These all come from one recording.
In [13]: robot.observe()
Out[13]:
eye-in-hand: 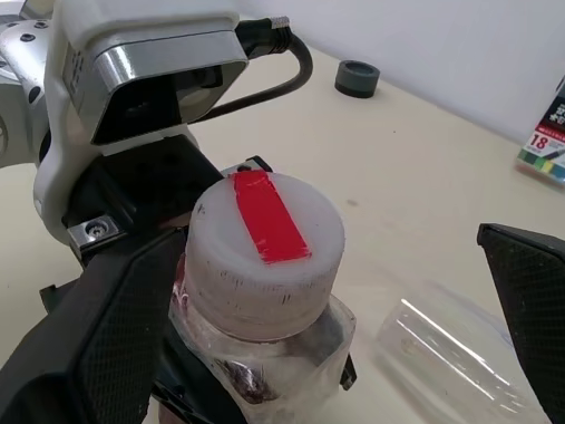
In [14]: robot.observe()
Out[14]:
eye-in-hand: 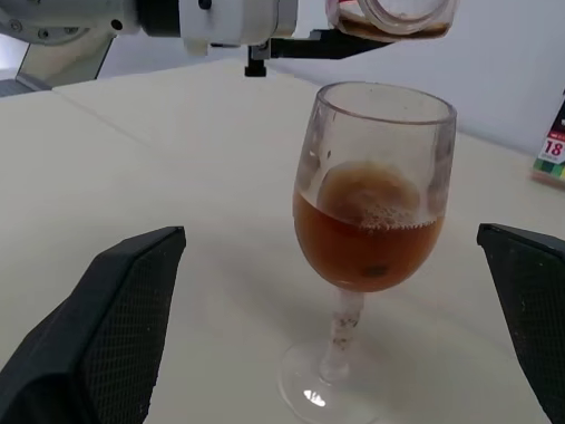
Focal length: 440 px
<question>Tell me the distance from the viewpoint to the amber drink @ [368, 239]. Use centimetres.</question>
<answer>17.8 cm</answer>
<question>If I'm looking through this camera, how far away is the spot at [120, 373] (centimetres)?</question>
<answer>6.8 cm</answer>
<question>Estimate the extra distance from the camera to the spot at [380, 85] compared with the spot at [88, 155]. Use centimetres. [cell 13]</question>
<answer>56.0 cm</answer>
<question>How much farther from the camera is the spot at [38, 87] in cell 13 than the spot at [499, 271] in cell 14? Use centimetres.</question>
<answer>7.7 cm</answer>
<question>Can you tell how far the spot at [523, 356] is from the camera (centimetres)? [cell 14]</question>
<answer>8.6 cm</answer>
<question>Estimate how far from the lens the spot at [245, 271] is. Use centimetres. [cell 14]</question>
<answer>33.2 cm</answer>
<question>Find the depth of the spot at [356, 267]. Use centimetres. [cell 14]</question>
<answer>18.6 cm</answer>
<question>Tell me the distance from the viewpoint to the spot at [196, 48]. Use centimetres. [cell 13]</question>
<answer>11.2 cm</answer>
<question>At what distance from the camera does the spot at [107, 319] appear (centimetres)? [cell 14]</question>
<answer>6.4 cm</answer>
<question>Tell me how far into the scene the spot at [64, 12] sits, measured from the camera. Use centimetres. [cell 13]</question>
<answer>10.2 cm</answer>
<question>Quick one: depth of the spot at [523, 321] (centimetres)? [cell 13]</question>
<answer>8.6 cm</answer>
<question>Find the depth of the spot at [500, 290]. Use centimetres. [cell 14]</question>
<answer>9.6 cm</answer>
